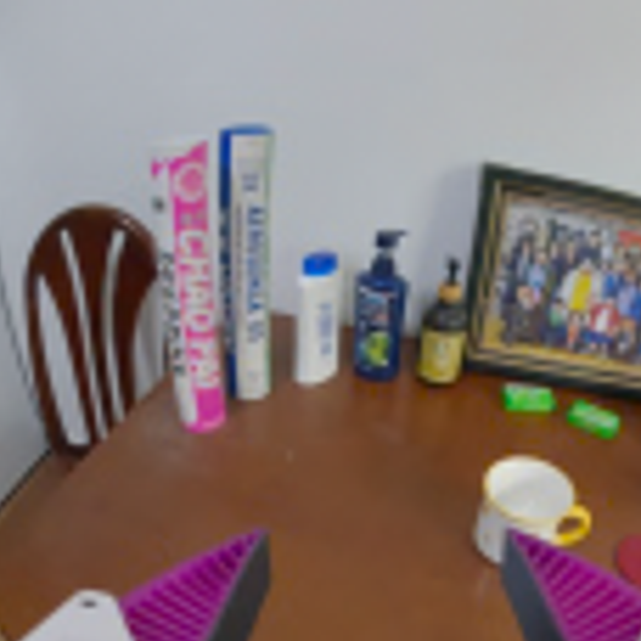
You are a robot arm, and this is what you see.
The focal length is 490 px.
**Question:** Depth of point (233, 295) from the viewer? Answer in cm. Just the number.
**Answer:** 64.1

**Question:** How much depth separates point (193, 295) from point (463, 312)? Answer in cm. Just the number.
**Answer:** 15.1

**Question:** How far into the scene is point (323, 306), counting from the camera? Answer in cm. Just the number.
**Answer:** 70.9

**Question:** How far back from the lens is point (154, 413)? Answer in cm. Just the number.
**Answer:** 69.0

**Question:** Say the depth of point (278, 615). Answer in cm. Just the number.
**Answer:** 41.6

**Question:** I'd like the distance from the camera to point (368, 149). Answer in cm. Just the number.
**Answer:** 78.8

